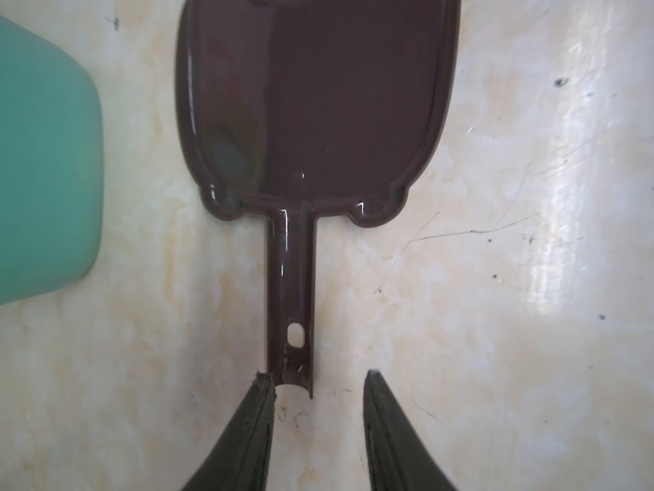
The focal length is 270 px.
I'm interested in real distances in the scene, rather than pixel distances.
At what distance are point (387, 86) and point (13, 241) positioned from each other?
9.45 inches

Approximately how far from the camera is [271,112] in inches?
6.68

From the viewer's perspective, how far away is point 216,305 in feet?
0.64

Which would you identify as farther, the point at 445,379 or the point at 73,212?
the point at 73,212

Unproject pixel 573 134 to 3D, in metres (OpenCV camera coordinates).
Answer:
(0.118, -0.050, 0.136)

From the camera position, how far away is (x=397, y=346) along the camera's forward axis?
165 millimetres

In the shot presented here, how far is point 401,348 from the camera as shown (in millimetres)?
165

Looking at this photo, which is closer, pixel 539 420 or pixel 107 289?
pixel 539 420

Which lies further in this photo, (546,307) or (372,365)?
(372,365)

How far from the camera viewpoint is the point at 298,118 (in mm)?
166

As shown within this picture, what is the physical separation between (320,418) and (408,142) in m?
0.17

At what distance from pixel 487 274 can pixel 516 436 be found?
0.08 meters

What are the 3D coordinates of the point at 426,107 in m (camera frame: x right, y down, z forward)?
(0.054, -0.070, 0.149)

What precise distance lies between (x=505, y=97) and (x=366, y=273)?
111 mm

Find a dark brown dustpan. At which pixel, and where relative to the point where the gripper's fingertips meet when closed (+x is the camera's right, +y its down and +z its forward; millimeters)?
[322,107], offset (2, -125, 66)

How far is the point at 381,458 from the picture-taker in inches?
2.99

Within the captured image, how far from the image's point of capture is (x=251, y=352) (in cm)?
19.1

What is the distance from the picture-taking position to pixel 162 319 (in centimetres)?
21.0
